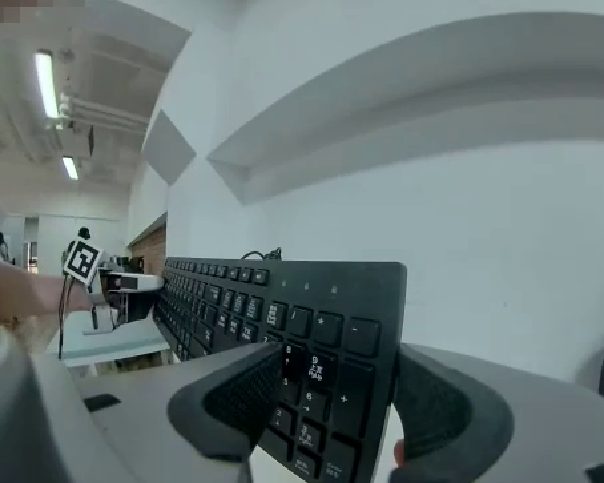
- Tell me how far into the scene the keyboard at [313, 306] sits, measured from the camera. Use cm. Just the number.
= 10.6
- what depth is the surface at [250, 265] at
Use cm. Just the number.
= 13.8
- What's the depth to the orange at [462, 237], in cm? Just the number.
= not in this picture
